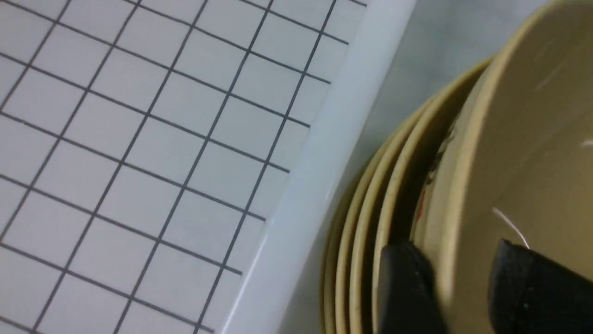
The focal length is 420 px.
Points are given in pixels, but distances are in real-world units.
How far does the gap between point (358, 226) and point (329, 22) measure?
258 mm

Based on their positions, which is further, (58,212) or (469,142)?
(58,212)

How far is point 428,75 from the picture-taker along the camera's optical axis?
351 mm

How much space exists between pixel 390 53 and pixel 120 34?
24.9 centimetres

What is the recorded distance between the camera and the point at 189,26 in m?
0.357

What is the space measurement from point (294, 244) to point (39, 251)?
0.710 ft

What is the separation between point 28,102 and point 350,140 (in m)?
0.271

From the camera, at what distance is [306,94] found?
0.344 m

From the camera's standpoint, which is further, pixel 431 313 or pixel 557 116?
pixel 557 116

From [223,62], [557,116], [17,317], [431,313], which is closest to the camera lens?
[431,313]

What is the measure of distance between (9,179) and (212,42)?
0.605 ft

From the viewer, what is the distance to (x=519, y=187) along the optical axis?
8.78 inches

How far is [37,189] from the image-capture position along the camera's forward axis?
30.2 cm

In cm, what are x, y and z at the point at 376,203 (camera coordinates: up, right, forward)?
(-1.2, 2.9, 15.8)

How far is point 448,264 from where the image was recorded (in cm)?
9.9

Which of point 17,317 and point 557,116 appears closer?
point 557,116

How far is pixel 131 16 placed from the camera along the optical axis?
35.2 cm

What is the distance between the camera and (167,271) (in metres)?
0.296

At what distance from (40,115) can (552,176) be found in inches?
13.61

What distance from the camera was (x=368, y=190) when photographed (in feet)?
0.525

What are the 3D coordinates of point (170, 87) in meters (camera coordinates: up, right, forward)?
(0.068, -0.102, 0.336)

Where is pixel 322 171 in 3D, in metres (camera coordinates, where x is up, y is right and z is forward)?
(0.000, 0.010, 0.174)

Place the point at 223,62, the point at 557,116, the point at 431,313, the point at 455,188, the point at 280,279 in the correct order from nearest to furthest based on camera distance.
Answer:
1. the point at 431,313
2. the point at 455,188
3. the point at 280,279
4. the point at 557,116
5. the point at 223,62
